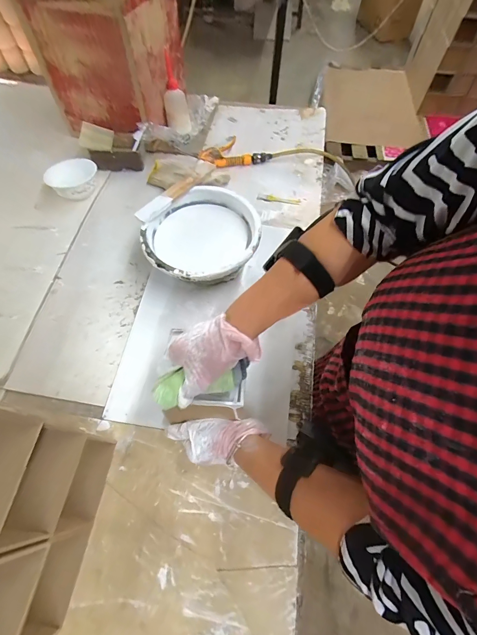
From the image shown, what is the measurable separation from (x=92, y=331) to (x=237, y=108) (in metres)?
0.785

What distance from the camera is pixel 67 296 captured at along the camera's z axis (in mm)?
614

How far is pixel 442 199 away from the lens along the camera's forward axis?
0.788ft

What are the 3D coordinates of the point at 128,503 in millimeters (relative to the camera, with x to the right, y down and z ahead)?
(-158, 269, 450)

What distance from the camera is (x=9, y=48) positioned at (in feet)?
6.268

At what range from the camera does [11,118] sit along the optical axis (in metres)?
0.912

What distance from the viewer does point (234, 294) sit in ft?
2.005

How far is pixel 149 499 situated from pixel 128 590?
10.3 cm

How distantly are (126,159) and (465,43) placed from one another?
5.758ft

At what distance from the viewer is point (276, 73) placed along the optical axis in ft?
4.463

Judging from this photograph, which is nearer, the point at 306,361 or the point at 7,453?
the point at 7,453

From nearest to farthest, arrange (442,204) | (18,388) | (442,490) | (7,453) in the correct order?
1. (442,490)
2. (442,204)
3. (7,453)
4. (18,388)

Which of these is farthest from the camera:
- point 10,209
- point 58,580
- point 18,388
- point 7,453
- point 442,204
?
point 10,209

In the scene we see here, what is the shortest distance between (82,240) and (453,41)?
194.4 cm

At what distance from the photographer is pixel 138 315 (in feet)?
1.943

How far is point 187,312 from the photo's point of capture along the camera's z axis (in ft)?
1.960

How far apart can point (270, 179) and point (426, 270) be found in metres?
0.634

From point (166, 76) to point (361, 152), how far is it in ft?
4.016

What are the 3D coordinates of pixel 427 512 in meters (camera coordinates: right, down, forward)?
(0.120, 0.123, 0.197)

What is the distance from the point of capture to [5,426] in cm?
27.9

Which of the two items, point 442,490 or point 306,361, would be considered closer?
point 442,490

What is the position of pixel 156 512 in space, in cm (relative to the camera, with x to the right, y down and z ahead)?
(-11.7, 28.0, 44.6)

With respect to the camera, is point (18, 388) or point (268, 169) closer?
point (18, 388)
